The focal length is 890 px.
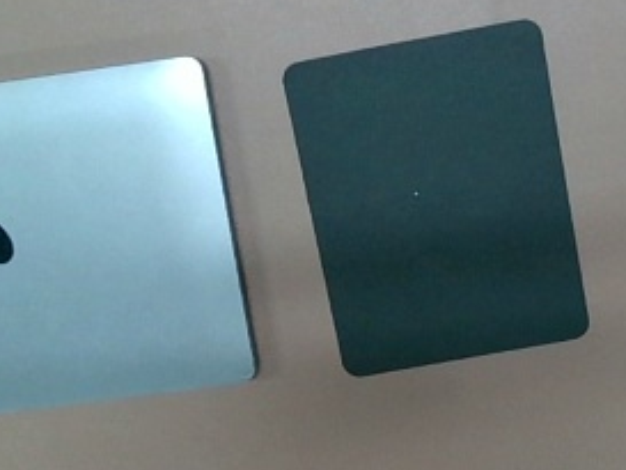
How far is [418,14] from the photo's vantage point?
1.783 feet

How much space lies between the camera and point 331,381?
23.67 inches

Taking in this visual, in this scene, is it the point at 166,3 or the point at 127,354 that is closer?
the point at 166,3

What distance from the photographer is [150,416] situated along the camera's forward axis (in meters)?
0.623

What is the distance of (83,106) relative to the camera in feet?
1.886

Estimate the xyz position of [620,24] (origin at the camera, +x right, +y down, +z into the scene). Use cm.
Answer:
(19.0, -13.1, 52.8)

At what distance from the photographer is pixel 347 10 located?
0.549 metres

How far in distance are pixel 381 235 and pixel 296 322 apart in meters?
0.082

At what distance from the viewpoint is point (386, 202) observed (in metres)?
0.570

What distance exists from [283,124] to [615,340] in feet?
0.848

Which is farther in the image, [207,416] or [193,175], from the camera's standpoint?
[207,416]

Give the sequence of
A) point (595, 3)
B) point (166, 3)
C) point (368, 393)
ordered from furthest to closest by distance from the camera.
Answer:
1. point (368, 393)
2. point (166, 3)
3. point (595, 3)

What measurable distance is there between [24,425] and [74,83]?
23.6 centimetres

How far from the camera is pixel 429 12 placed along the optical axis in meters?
0.542

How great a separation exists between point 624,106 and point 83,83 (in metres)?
0.339

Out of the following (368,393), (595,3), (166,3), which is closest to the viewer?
(595,3)

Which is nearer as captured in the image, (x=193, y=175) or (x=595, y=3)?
(x=595, y=3)

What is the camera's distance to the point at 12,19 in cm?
57.9

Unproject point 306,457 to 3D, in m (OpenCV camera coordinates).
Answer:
(-0.003, 0.151, 0.615)

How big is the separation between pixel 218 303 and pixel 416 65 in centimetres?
19.9

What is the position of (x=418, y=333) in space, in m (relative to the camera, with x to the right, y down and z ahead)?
(0.070, 0.065, 0.586)

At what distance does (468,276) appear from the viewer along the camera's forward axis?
0.573 meters

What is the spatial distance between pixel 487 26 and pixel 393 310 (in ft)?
0.631
